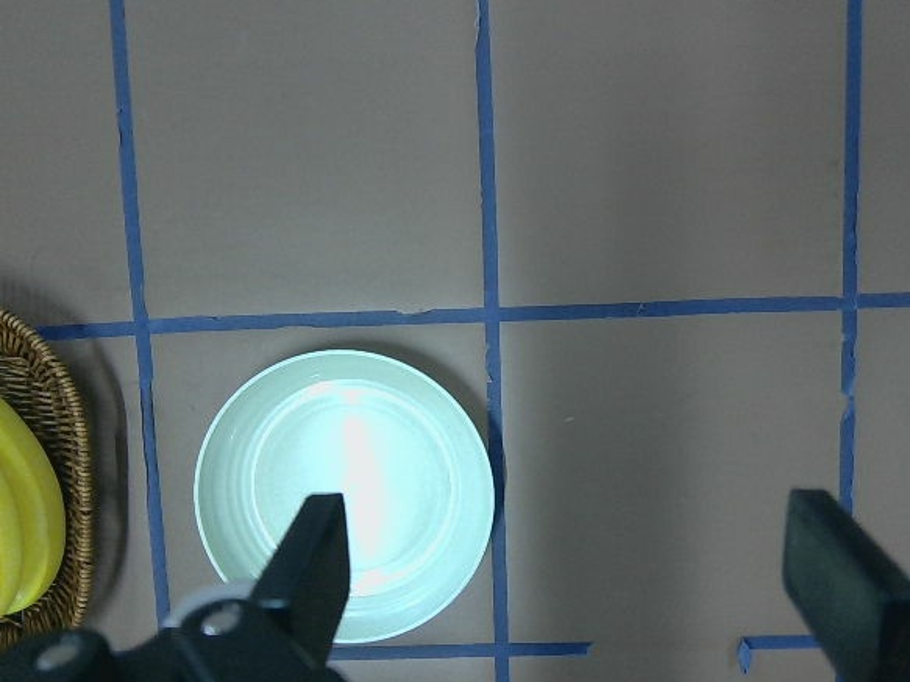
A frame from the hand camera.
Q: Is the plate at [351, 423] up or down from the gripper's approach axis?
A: down
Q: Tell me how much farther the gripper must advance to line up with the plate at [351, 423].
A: 316mm
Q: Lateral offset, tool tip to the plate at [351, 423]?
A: left 126mm
